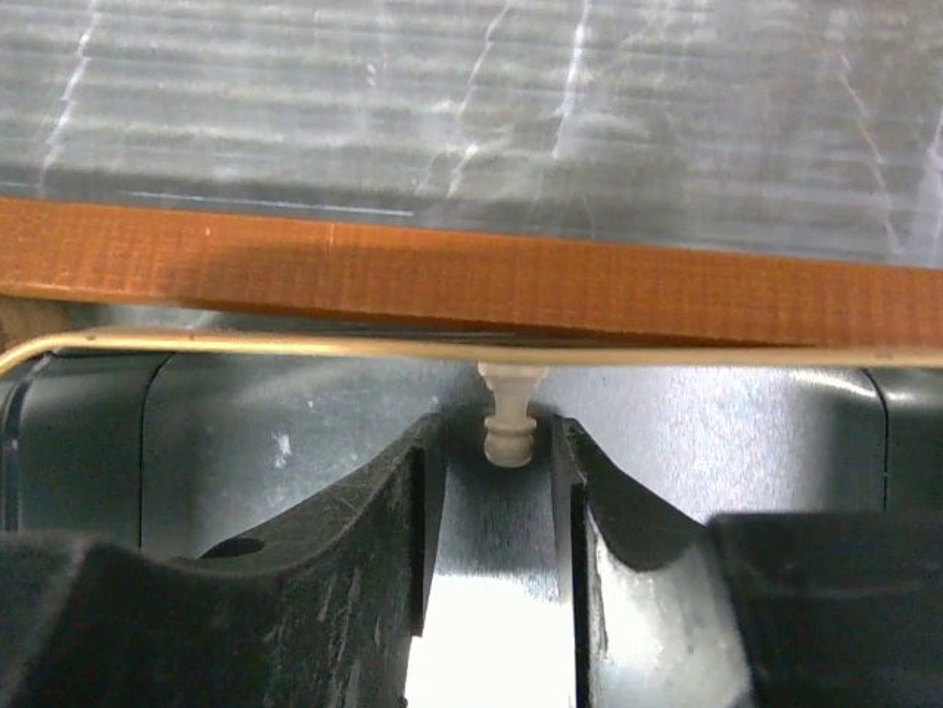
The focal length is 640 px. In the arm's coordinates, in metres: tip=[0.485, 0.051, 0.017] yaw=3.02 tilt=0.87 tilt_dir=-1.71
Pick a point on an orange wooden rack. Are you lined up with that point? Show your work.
Orange wooden rack: at (476, 282)
Spot straight below the gripper: (498, 431)
Error right in the picture ≈ -0.004 m
Error up in the picture ≈ 0.033 m
Picture right, in the arm's axes = (cos(yaw), sin(yaw)) = (cos(3.02), sin(3.02)) = (-0.993, 0.121)
Picture up, in the arm's axes = (-sin(yaw), cos(yaw)) = (-0.121, -0.993)
Move = error right × picture right + error up × picture up = -0.004 × (-0.993, 0.121) + 0.033 × (-0.121, -0.993) = (0.000, -0.033) m
Target = tip + move = (0.485, 0.051) + (0.000, -0.033) = (0.485, 0.018) m
Length of the move = √(0.000² + (-0.033)²) = 0.033 m
Lined up (within 0.02 m)? 0.033 ≥ 0.02, so no
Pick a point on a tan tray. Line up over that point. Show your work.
Tan tray: at (64, 428)
Spot straight below the gripper: (498, 431)
Error right in the picture ≈ -0.082 m
Error up in the picture ≈ 0.004 m
Picture right, in the arm's axes = (cos(yaw), sin(yaw)) = (cos(3.02), sin(3.02)) = (-0.993, 0.121)
Picture up, in the arm's axes = (-sin(yaw), cos(yaw)) = (-0.121, -0.993)
Move = error right × picture right + error up × picture up = -0.082 × (-0.993, 0.121) + 0.004 × (-0.121, -0.993) = (0.081, -0.014) m
Target = tip + move = (0.485, 0.051) + (0.081, -0.014) = (0.566, 0.037) m
Length of the move = √(0.081² + (-0.014)²) = 0.082 m
Lined up already (within 0.02 m)? 0.082 ≥ 0.02, so no
